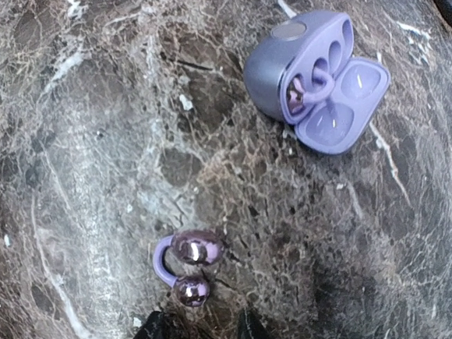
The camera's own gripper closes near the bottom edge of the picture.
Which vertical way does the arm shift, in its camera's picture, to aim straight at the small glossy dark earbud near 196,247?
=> up
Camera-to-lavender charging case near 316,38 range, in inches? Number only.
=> 3
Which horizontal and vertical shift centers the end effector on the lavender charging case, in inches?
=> 2 right / 4 up
